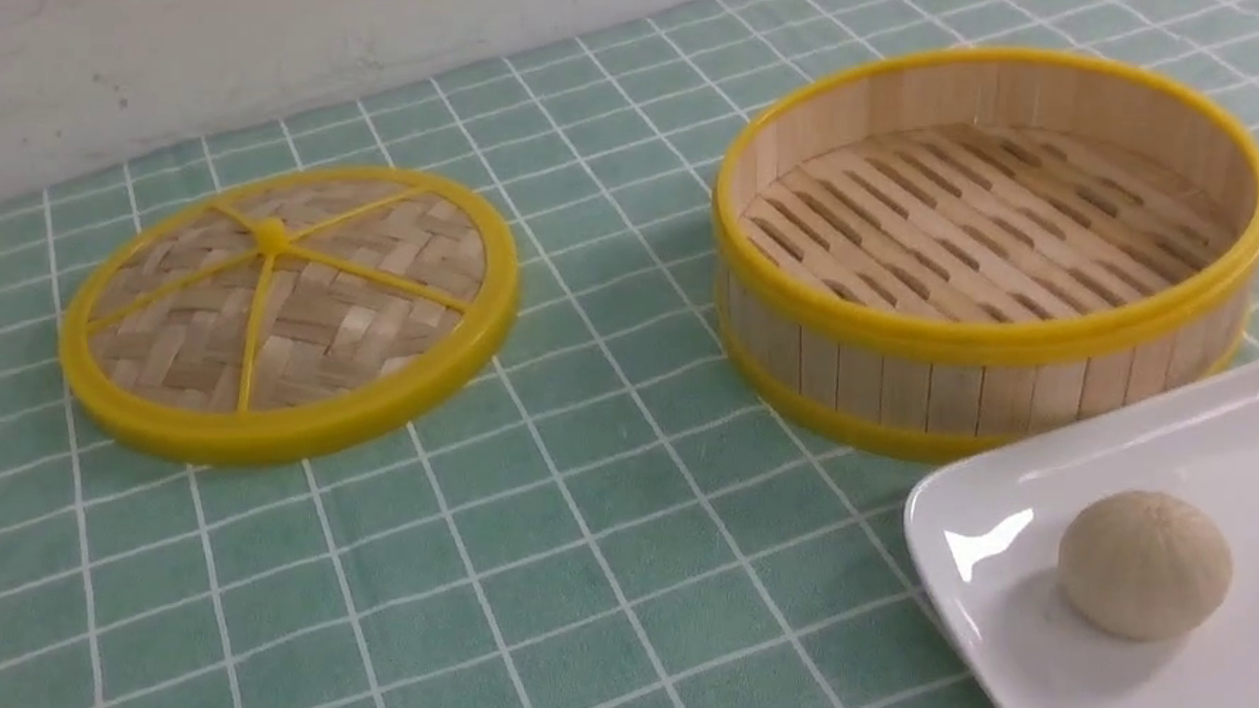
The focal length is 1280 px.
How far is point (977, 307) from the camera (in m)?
0.533
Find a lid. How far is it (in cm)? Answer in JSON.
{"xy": [295, 315], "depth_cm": 60.0}
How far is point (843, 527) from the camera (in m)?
0.503
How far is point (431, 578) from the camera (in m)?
0.512
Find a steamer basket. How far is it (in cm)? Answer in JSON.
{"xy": [993, 206], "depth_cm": 58.5}
